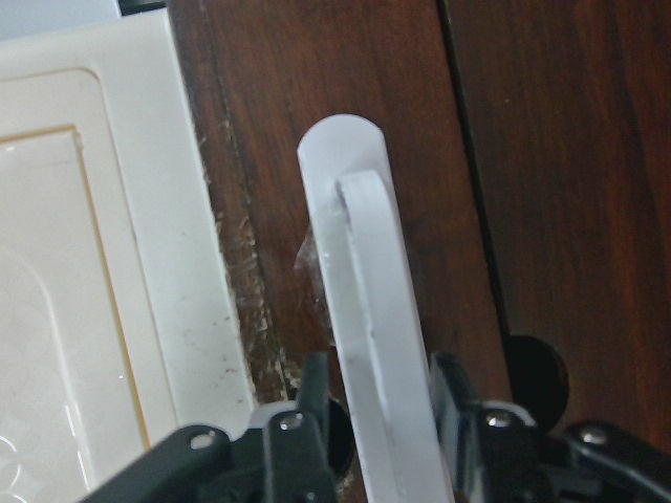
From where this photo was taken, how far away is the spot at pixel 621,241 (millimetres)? 177
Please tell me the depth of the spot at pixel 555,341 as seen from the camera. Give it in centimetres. 17.6
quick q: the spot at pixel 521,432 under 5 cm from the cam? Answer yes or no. No
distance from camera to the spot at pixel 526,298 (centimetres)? 17.5
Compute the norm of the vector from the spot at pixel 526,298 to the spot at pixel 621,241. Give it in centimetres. 4.0
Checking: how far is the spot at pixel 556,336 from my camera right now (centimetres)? 17.6
